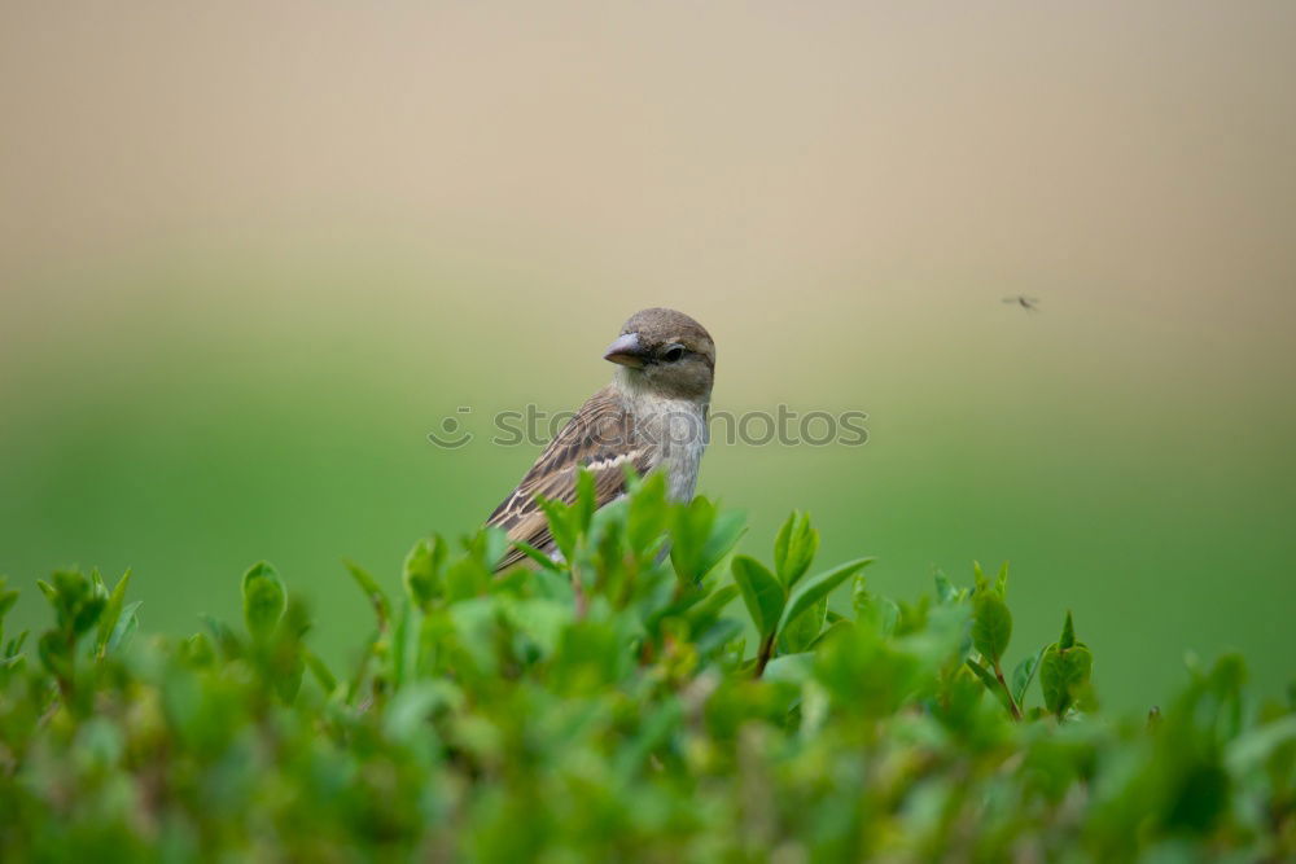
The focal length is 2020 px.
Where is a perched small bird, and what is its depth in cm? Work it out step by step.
Pixel: (624, 425)
Opposite edges: (499, 568), (709, 334)
Apparent size = sqrt((709 - 499)**2 + (568 - 334)**2) = 314 px
Real size ~ 10.5 cm
Distance from the camera = focal length * real size / apparent size = 2020 * 10.5 / 314 = 67.5 cm
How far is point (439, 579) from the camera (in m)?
0.384
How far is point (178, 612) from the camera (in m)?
0.745
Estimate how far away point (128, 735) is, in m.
0.355
